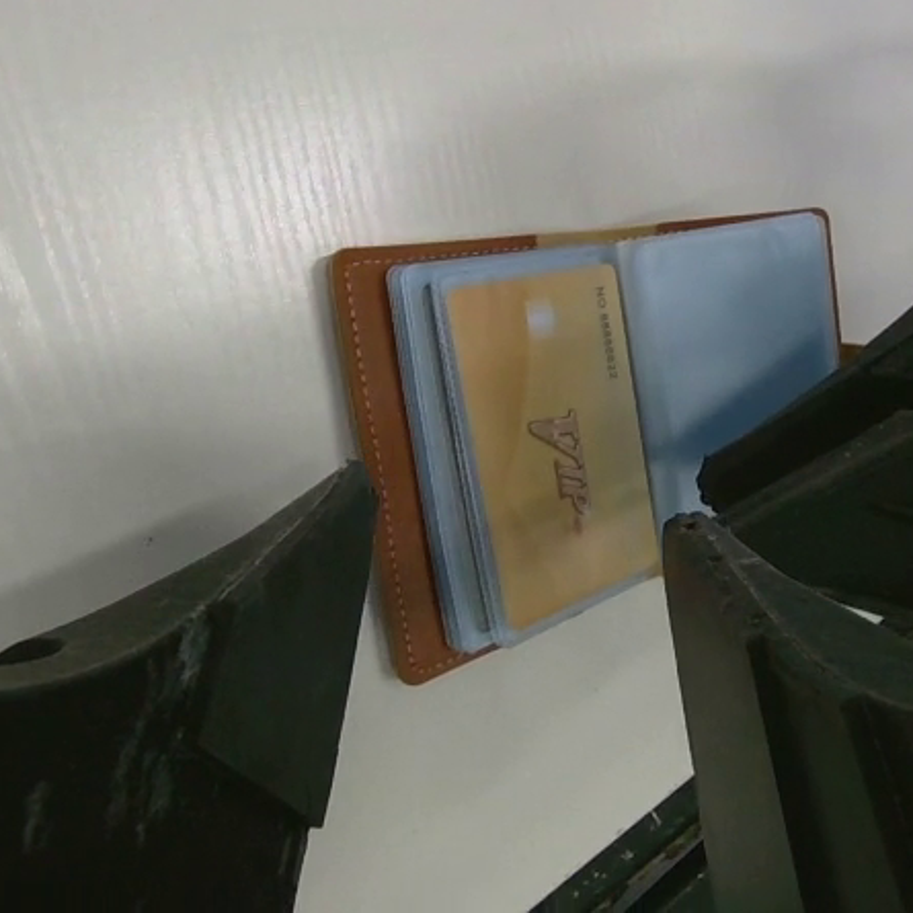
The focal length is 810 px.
Q1. If I'm looking into the lens and want the tan-gold credit card located at [548, 435] moved next to the wallet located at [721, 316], do I move it to my right or left?
A1. Left.

Q2. To make space for a caption beside the tan-gold credit card located at [548, 435], away from the wallet, should the image be padded on the left or right edge?
A2. Left.

